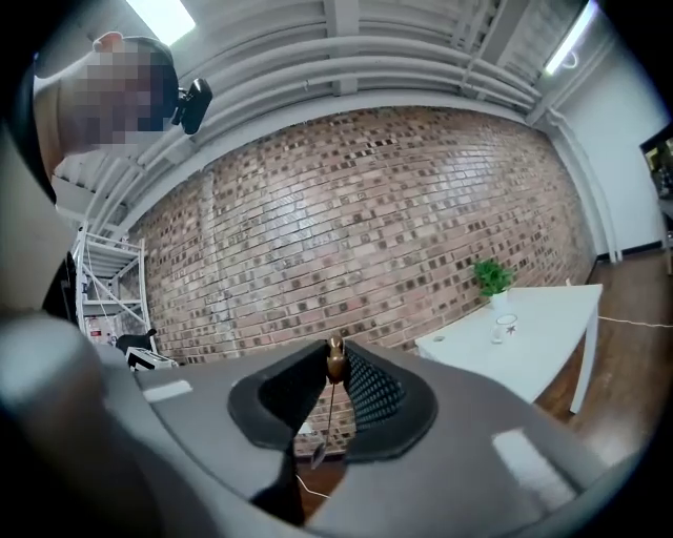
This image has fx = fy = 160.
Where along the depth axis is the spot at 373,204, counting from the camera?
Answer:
About 32.9 inches
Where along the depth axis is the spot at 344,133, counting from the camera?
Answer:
About 36.0 inches
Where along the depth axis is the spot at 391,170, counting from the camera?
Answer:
About 33.8 inches
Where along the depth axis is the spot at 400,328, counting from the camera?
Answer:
About 29.4 inches
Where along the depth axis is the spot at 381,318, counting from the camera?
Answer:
About 29.9 inches
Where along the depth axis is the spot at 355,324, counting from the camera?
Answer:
About 30.0 inches
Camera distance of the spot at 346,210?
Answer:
About 33.0 inches
